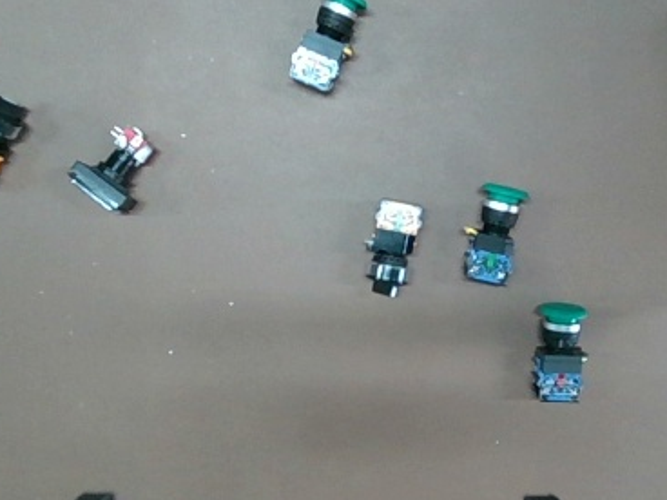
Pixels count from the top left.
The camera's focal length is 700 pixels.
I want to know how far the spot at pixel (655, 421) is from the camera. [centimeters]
58.5
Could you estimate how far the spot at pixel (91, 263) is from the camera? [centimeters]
59.6
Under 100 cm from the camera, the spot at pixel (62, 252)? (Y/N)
Y
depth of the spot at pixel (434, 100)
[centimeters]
56.9
